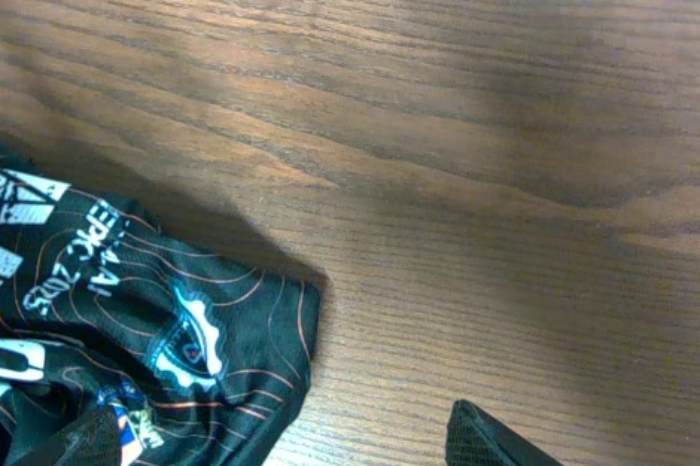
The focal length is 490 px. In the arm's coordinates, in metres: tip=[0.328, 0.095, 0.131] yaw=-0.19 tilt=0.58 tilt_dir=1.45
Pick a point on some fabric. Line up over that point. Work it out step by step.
Fabric: at (14, 310)
Spot straight below the gripper: (292, 388)
Error right in the image: about -0.121 m
Error up in the image: about 0.032 m
Image right, in the arm's axes = (cos(yaw), sin(yaw)) = (cos(-0.19), sin(-0.19)) = (0.982, -0.189)
Image up, in the arm's axes = (-sin(yaw), cos(yaw)) = (0.189, 0.982)
Move = error right * image right + error up * image up = -0.121 * (0.982, -0.189) + 0.032 * (0.189, 0.982) = (-0.113, 0.054) m
Target = tip + move = (0.328, 0.095) + (-0.113, 0.054) = (0.215, 0.149) m
Length of the move = sqrt((-0.113)^2 + 0.054^2) = 0.125 m
Lined up to begin with (within 0.02 m)? 0.125 >= 0.02, so no
